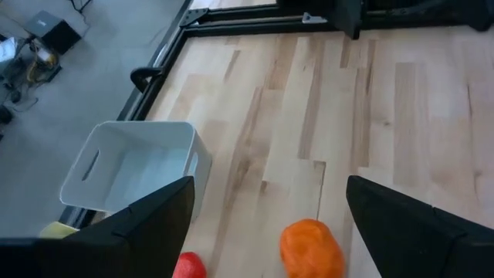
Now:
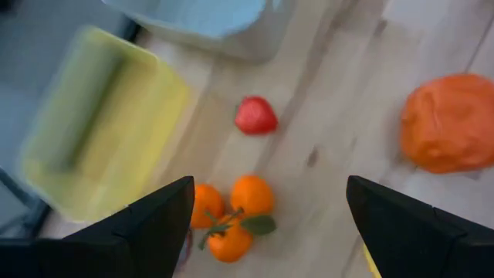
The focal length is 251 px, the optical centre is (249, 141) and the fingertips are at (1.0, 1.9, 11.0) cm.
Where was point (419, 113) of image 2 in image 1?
[284, 252]
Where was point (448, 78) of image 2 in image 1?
[293, 225]
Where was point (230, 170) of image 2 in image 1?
out of view
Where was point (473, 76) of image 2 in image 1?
[306, 223]
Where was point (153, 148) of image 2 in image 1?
out of view
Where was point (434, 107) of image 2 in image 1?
[288, 248]
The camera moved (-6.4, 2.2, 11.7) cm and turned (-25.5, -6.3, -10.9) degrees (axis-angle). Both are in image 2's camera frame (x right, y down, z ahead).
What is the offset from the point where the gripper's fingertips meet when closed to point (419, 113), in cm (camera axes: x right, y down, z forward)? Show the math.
Match in image 1: (284, 252)
Lens distortion: small
Without the rotation = (284, 252) rotated by (25.5, 6.3, 10.9) degrees = (298, 142)
Disparity in x = 298 − 419 = -121 px
Pixels from centre = 298 − 249 = 49 px
Depth = (focal length × move right − pixels from centre × move ahead) ÷ disparity = (251 × (-6.4) − 49 × 11.7) ÷ (-121) = (-1606.4 − 573.3) ÷ (-121) = -2179.7 ÷ (-121) = 18.0 cm
Right of the camera ≈ 12.4 cm
Down from the camera ≈ -2.1 cm
From the fingertips = (right, down, depth) − fingertips = (12.4, -2.1, 18.0) − (1.0, 1.9, 11.0) = (11.4, -4.0, 7.0) cm
Would closing now pinch that exact spot? no
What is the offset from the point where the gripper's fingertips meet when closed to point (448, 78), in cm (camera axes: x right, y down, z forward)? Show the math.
Match in image 1: (293, 225)
Lens distortion: small
Without the rotation = (293, 225) rotated by (25.5, 6.3, 10.9) degrees = (313, 120)
Disparity in x = 313 − 448 = -135 px
Pixels from centre = 313 − 249 = 64 px
Depth = (focal length × move right − pixels from centre × move ahead) ÷ disparity = (251 × (-6.4) − 64 × 11.7) ÷ (-135) = (-1606.4 − 748.8) ÷ (-135) = -2355.2 ÷ (-135) = 17.4 cm
Right of the camera ≈ 14.0 cm
Down from the camera ≈ -4.5 cm
From the fingertips = (right, down, depth) − fingertips = (14.0, -4.5, 17.4) − (1.0, 1.9, 11.0) = (13.0, -6.4, 6.4) cm
Would closing now pinch that exact spot? no
